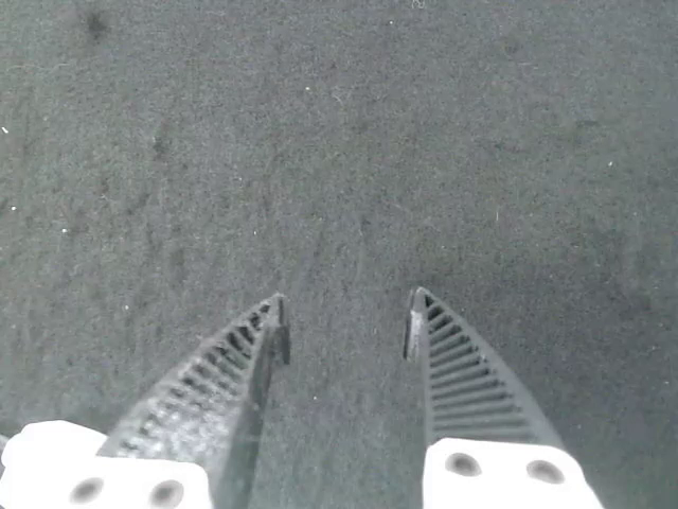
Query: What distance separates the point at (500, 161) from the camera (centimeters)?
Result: 18.5 cm.
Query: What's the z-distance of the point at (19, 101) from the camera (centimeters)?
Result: Around 22.5 cm.
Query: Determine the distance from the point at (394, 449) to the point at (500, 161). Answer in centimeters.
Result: Somewhere around 11.2 cm.
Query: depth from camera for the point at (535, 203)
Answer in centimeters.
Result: 17.9 cm.
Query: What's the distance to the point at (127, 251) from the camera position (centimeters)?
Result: About 19.7 cm from the camera.
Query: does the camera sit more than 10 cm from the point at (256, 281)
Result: yes
